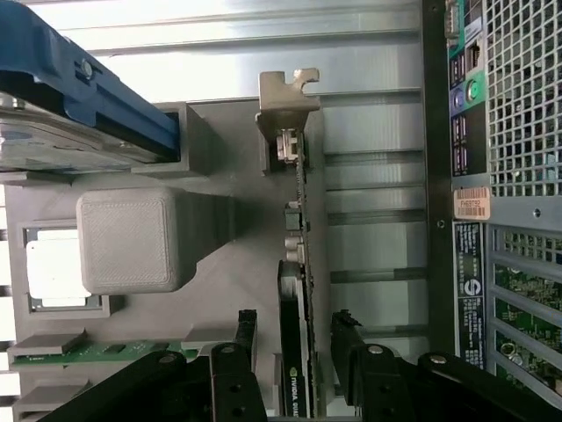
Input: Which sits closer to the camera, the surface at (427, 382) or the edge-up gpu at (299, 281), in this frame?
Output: The nearer to the camera, of the surface at (427, 382) and the edge-up gpu at (299, 281), is the surface at (427, 382).
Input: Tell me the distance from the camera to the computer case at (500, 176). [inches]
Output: Relative to the camera, the computer case at (500, 176) sits at a depth of 6.6in.
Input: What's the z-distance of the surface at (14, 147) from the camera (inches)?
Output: The surface at (14, 147) appears at a camera distance of 5.4in.
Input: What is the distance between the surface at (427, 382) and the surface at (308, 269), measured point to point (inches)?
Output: The Euclidean distance from the surface at (427, 382) to the surface at (308, 269) measures 2.9in.
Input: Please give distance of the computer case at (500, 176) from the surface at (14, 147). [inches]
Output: The distance from the computer case at (500, 176) to the surface at (14, 147) is 8.5in.
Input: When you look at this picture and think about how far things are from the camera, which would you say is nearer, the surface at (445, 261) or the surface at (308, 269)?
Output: Weighing the surface at (445, 261) against the surface at (308, 269) for camera distance, the nearer is the surface at (308, 269).
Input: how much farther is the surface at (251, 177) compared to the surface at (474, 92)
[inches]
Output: The surface at (251, 177) is farther from the camera than the surface at (474, 92) by 1.8in.
